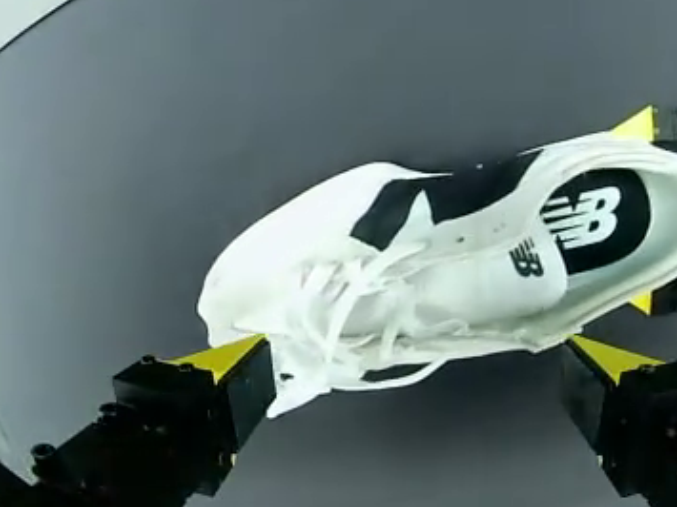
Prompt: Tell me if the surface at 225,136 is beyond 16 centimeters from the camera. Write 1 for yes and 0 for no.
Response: 1

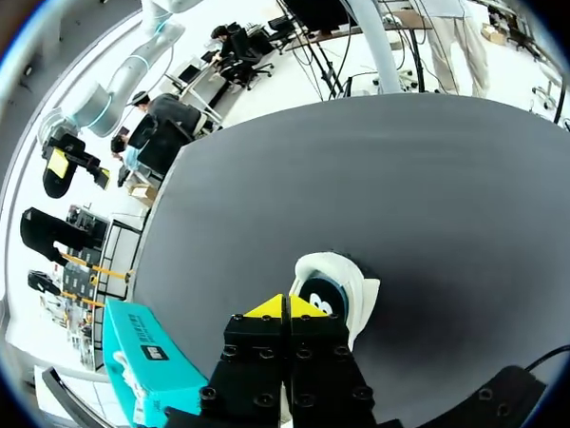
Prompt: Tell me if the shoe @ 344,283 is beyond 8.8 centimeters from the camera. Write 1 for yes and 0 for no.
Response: 1

